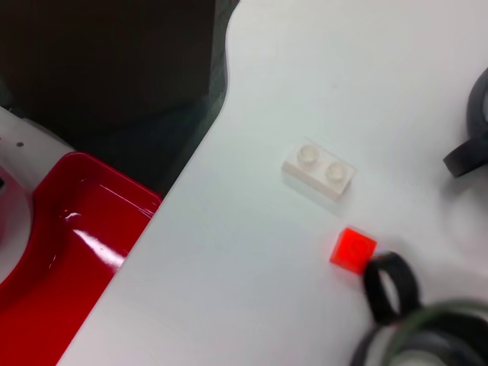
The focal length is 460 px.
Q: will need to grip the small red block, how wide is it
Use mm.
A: 16
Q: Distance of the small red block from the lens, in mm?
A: 209
